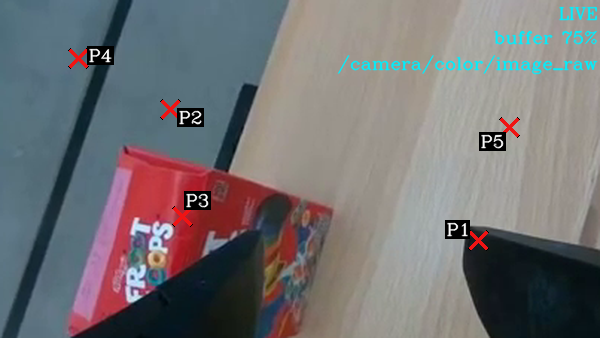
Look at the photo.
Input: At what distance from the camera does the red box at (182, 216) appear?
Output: 16.5 centimetres, roughly.
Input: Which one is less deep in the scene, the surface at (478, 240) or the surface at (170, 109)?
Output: The surface at (478, 240).
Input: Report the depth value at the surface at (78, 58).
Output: It's 186.3 centimetres away.
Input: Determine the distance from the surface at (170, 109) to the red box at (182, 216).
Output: Close to 153.4 centimetres.
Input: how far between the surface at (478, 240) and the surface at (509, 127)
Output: Estimated: 16.7 centimetres.
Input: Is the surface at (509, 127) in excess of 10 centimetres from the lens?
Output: Yes
